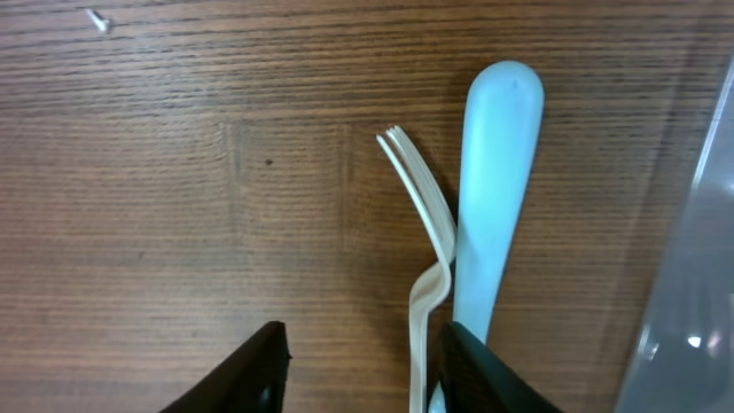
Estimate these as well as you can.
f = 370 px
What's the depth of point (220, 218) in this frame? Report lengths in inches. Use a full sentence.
Relative to the camera, point (220, 218) sits at a depth of 4.9 inches.
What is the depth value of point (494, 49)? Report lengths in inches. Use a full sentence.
Measured from the camera, point (494, 49) is 4.3 inches away.
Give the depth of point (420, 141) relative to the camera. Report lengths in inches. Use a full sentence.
The range from the camera to point (420, 141) is 4.6 inches.
